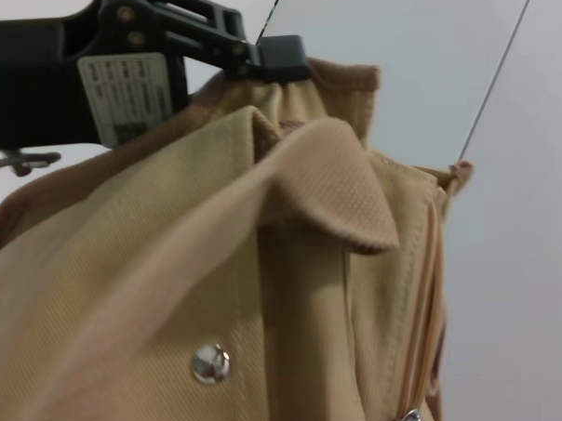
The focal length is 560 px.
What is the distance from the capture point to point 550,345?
0.482m

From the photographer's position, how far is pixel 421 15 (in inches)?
27.01

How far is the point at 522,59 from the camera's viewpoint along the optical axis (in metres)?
0.587

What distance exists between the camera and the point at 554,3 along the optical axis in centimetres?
58.6

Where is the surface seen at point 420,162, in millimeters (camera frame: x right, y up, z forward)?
(152, 53, 615)

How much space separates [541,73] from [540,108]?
0.127 ft

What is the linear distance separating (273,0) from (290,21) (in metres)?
0.063

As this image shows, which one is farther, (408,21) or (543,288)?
(408,21)

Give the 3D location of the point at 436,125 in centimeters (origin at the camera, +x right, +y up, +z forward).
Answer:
(17.0, 9.3, 61.9)

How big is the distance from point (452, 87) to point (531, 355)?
11.59 inches

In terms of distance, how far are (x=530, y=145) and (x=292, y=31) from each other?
408mm

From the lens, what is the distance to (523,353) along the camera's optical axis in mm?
491

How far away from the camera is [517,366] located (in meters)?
0.490

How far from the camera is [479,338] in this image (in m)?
0.515

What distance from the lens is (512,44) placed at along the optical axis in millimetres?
600

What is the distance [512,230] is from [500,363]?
0.124m

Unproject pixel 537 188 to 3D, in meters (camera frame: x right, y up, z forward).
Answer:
(0.240, 0.021, 0.533)

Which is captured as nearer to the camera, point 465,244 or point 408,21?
point 465,244

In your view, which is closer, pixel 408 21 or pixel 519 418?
pixel 519 418

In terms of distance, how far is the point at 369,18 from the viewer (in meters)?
0.737

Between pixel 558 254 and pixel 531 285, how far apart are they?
36 millimetres
